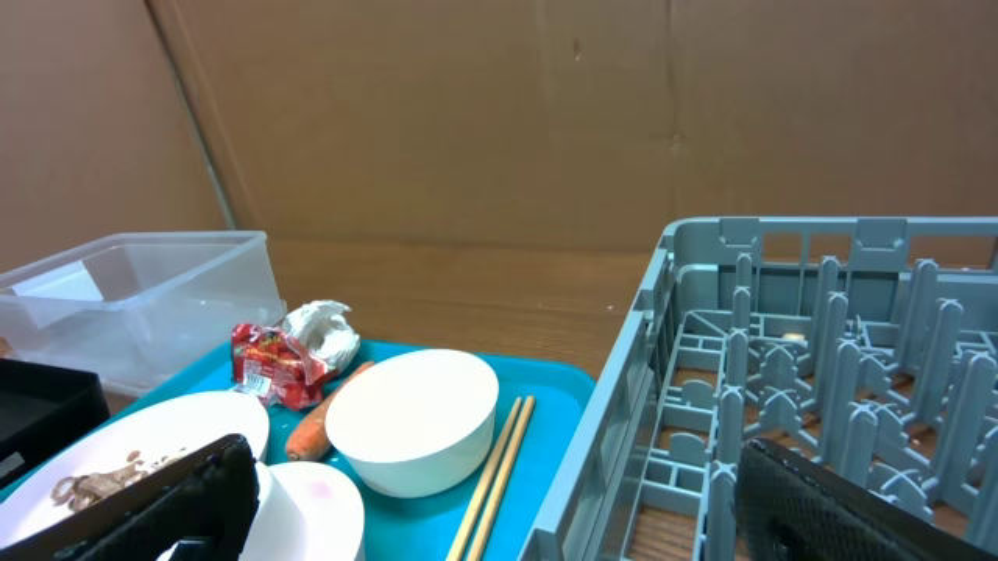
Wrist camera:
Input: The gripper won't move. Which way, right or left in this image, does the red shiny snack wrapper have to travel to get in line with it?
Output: right
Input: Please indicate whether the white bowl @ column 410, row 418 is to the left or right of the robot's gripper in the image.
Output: left
